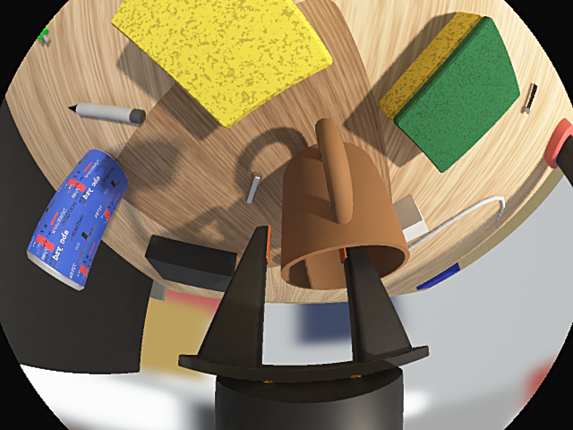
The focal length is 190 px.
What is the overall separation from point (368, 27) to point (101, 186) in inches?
8.84

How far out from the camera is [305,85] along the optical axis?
0.311ft

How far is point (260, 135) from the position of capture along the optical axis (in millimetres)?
124

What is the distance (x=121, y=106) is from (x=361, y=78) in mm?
171

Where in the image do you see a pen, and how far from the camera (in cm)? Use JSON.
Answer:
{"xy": [110, 112], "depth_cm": 8.2}

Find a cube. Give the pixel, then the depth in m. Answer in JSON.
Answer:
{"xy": [410, 218], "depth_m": 0.159}

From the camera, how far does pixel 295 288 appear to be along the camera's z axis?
1.440 ft

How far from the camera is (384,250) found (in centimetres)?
12.9

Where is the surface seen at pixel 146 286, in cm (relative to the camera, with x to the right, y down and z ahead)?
(-51.0, 25.9, 52.7)

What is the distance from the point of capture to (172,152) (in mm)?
131

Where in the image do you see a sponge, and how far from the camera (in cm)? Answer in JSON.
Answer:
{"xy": [226, 48], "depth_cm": 5.0}

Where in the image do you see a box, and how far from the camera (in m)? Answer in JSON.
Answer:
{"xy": [191, 263], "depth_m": 0.239}

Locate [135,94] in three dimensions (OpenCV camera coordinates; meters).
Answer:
(-0.107, -0.085, 0.085)

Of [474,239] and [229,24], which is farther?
[474,239]

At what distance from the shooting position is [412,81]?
0.235ft

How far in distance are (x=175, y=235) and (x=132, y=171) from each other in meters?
0.121

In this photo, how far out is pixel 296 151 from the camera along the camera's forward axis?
0.444ft

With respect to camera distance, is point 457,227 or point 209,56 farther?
point 457,227

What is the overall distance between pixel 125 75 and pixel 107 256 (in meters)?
0.521

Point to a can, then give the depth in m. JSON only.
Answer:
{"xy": [87, 218], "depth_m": 0.092}

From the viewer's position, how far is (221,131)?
12.0cm

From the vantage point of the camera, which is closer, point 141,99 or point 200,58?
point 200,58

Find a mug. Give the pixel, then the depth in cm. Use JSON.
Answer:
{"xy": [318, 223], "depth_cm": 9.2}
